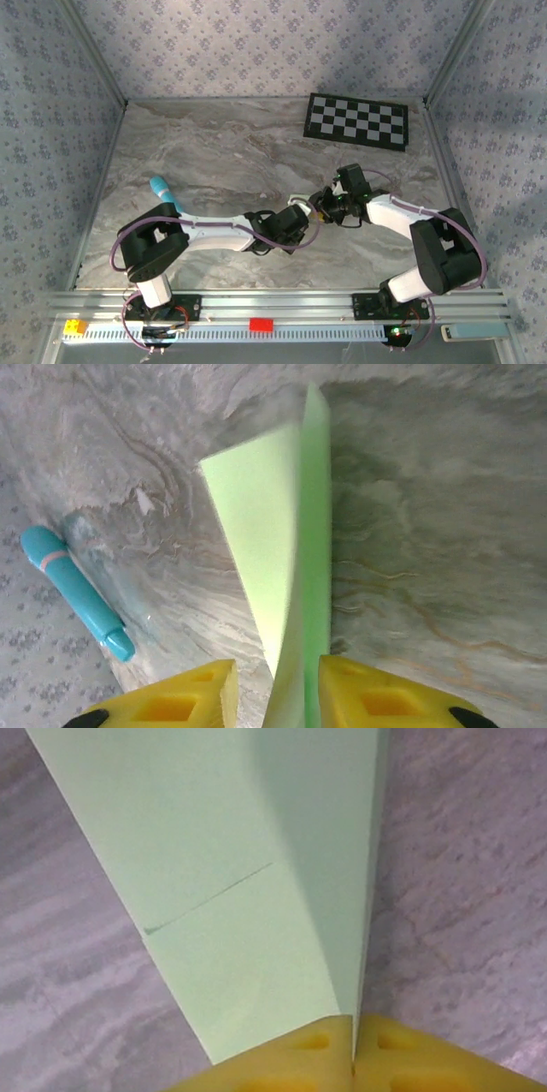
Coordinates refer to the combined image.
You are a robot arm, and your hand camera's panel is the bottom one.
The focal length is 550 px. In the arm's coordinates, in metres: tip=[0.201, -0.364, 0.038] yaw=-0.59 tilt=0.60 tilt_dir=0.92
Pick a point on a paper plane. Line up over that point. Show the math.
Paper plane: pixel (210, 757)
Going straight down, the gripper lands at: (344, 1024)
Gap right in the picture ~ -0.029 m
Gap up in the picture ~ 0.055 m
Picture right, in the arm's axes = (cos(yaw), sin(yaw)) = (cos(-0.59), sin(-0.59)) = (0.831, -0.556)
Picture up, in the arm's axes = (-sin(yaw), cos(yaw)) = (0.556, 0.831)
Move = gap right * picture right + gap up * picture up = -0.029 * (0.831, -0.556) + 0.055 * (0.556, 0.831) = (0.006, 0.062) m
Target = tip + move = (0.201, -0.364) + (0.006, 0.062) = (0.207, -0.302) m
Distance to move = sqrt(0.006**2 + 0.062**2) = 0.062 m
Lined up to begin with (within 0.02 m)? 0.062 >= 0.02, so no
